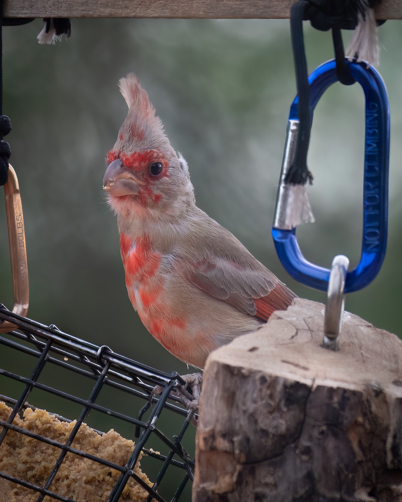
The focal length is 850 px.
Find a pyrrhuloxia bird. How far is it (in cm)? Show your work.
Location: (180, 246)
Opposite edges: (119, 81), (226, 342)
Apparent size = √((226 − 119)² + (342 − 81)²) = 282 px
Actual size ≈ 12.9 cm
Depth = focal length × actual size ÷ apparent size = 850 × 12.9 ÷ 282 = 38.9 cm
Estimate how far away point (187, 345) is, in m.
0.368
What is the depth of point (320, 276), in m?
0.255
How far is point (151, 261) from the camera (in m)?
0.383
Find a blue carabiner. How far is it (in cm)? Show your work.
Location: (370, 183)
Opposite edges: (326, 289), (362, 62)
Apparent size = √((362 − 326)² + (289 − 62)²) = 230 px
Actual size ≈ 6.9 cm
Depth = focal length × actual size ÷ apparent size = 850 × 6.9 ÷ 230 = 25.5 cm
